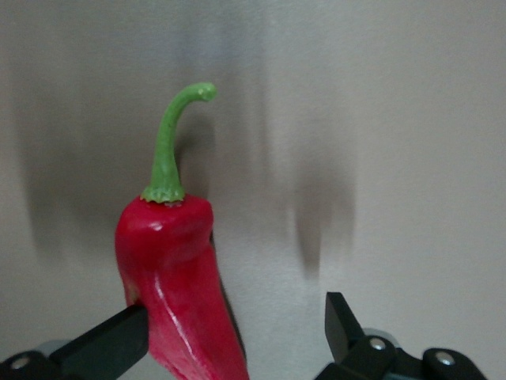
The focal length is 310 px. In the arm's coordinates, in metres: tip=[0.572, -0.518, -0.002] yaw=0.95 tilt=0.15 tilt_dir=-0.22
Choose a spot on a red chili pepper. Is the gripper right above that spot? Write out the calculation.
Red chili pepper: pixel (170, 264)
Where the gripper would land: (236, 309)
Offset right in the image ≈ -0.025 m
Offset up in the image ≈ 0.041 m
Image right, in the arm's axes = (cos(yaw), sin(yaw)) = (cos(0.95), sin(0.95)) = (0.582, 0.813)
Image up, in the arm's axes = (-sin(yaw), cos(yaw)) = (-0.813, 0.582)
Move = offset right × image right + offset up × image up = -0.025 × (0.582, 0.813) + 0.041 × (-0.813, 0.582) = (-0.048, 0.004) m
New position = tip + move = (0.572, -0.518) + (-0.048, 0.004) = (0.524, -0.514) m
Length of the move = √((-0.048)² + 0.004²) = 0.048 m
Lined up (within 0.02 m)? 0.048 ≥ 0.02, so no
